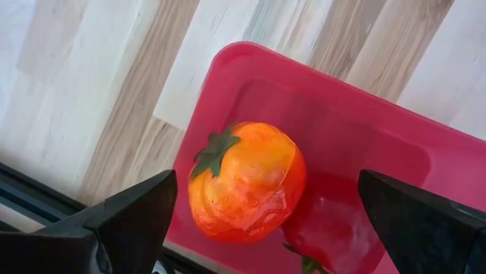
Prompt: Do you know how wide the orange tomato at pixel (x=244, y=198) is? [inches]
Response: 2.5

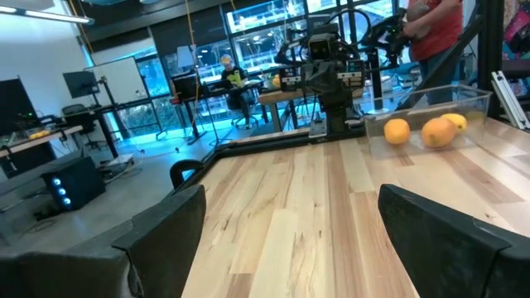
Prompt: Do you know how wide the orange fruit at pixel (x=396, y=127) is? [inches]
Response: 1.9

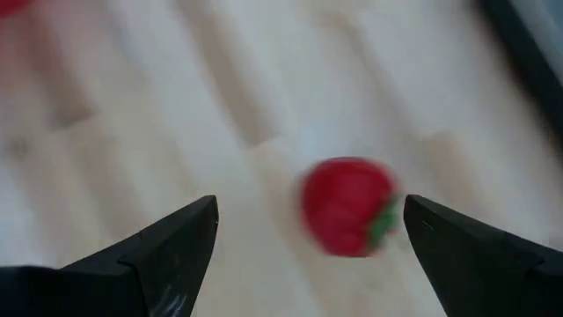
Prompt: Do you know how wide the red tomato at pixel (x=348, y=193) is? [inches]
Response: 2.0

